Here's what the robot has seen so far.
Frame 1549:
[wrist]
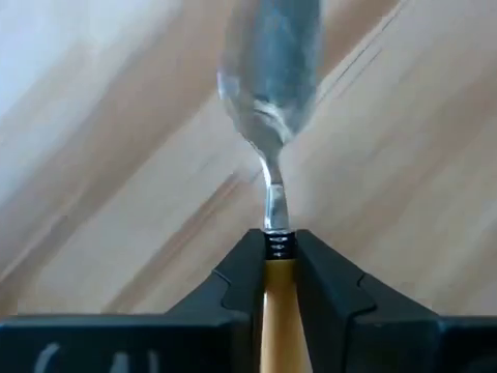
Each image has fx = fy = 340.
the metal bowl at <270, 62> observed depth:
119 millimeters.
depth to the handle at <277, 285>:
93 millimeters.
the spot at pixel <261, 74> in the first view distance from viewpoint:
119 millimeters.
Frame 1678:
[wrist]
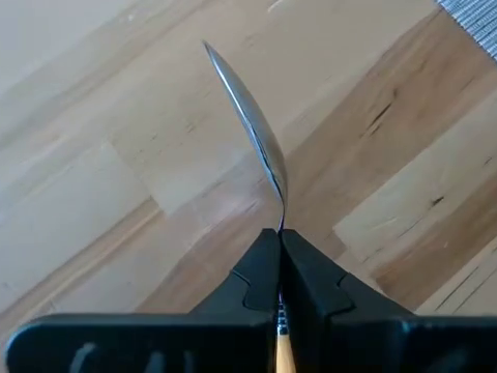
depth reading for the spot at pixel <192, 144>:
138 millimeters.
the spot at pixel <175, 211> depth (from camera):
134 millimeters.
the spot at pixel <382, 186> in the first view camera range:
126 millimeters.
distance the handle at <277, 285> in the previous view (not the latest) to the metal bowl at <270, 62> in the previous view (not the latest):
76 millimeters.
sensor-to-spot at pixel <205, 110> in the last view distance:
140 millimeters.
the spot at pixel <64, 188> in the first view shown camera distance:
144 millimeters.
